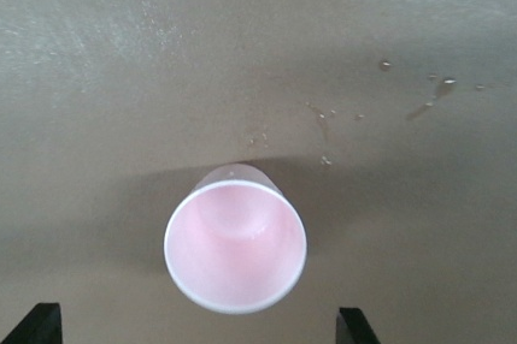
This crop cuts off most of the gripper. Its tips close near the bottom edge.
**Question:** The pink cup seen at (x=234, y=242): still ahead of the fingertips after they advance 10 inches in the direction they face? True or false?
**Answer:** false

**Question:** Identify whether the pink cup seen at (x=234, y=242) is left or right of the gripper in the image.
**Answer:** right

